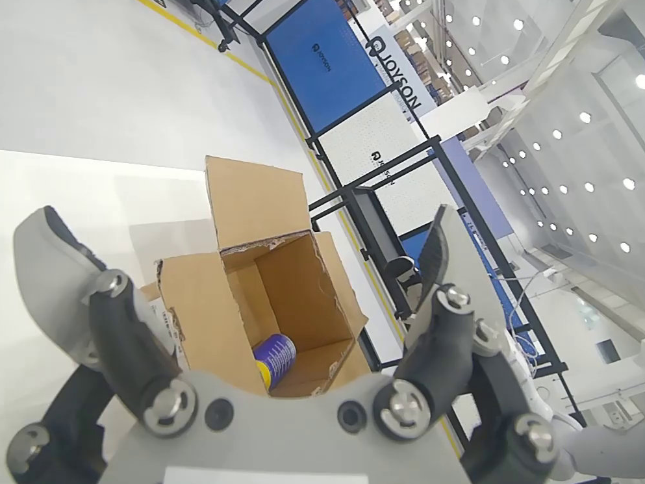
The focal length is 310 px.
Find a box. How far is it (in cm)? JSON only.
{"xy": [275, 275], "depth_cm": 67.4}
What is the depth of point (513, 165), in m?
5.499
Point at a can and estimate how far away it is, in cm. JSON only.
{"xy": [275, 355], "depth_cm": 51.5}
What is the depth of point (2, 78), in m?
1.063
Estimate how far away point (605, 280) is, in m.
4.671
